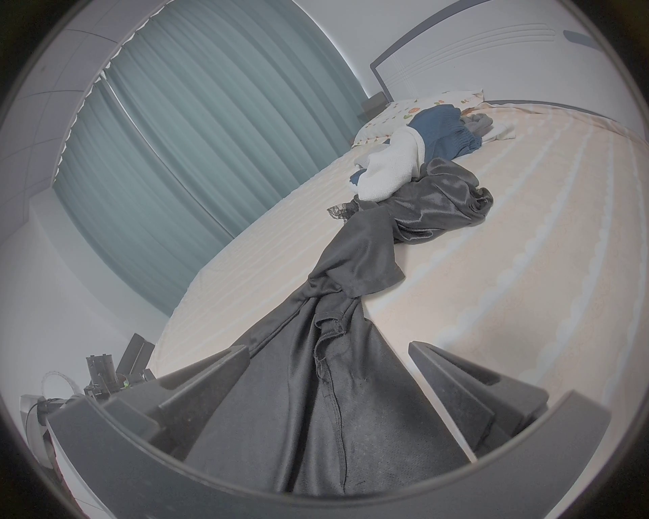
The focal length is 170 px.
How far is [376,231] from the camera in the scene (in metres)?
0.193

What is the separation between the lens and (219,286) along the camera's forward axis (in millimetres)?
609

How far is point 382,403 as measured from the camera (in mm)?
119

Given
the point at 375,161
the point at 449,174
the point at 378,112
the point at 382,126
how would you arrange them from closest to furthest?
the point at 449,174 < the point at 375,161 < the point at 382,126 < the point at 378,112

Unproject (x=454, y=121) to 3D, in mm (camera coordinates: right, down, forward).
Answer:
(282, -298, 258)

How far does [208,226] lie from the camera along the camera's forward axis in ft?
4.737

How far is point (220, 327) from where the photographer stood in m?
0.384

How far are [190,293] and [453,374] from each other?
126.2cm

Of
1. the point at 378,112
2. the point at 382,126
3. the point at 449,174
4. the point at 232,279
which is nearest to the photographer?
the point at 449,174

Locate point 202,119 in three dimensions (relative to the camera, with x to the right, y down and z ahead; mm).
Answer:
(-965, -1117, 977)

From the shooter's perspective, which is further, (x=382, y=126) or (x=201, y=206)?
(x=201, y=206)

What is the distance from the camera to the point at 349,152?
0.991 metres

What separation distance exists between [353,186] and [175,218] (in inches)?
69.83

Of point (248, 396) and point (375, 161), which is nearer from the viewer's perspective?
point (248, 396)

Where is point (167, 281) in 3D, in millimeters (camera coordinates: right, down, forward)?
(-1838, 254, 1621)

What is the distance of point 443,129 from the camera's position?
10.33 inches

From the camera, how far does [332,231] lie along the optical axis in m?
0.385

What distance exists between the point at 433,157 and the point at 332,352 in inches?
15.71

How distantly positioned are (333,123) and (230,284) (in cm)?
145.9

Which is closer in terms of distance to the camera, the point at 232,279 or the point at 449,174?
the point at 449,174

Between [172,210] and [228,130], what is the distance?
2.892 feet

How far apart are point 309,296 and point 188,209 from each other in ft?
5.606

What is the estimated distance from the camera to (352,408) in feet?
0.423
